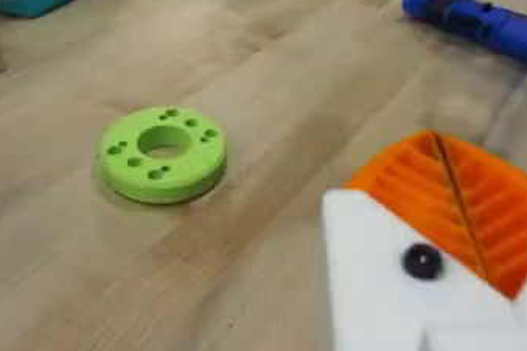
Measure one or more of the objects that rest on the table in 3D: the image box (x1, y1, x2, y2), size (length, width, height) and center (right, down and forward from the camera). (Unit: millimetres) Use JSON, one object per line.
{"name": "green round disc", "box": [98, 107, 227, 203], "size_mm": [84, 83, 21], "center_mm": [-71, -12, 411]}

